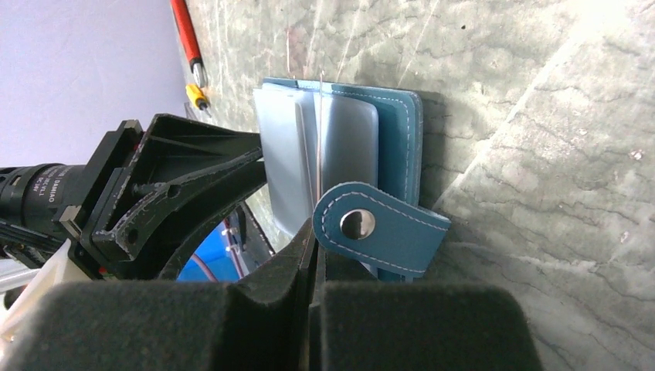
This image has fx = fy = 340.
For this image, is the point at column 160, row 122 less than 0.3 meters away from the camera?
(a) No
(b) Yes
b
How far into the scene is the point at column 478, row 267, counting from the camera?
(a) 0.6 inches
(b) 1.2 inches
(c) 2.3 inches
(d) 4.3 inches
d
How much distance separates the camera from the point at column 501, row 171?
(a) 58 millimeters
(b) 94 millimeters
b
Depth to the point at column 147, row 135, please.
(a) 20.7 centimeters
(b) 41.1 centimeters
a
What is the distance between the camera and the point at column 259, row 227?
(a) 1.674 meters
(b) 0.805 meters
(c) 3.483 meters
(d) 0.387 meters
d
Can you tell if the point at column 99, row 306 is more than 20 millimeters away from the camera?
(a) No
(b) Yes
b
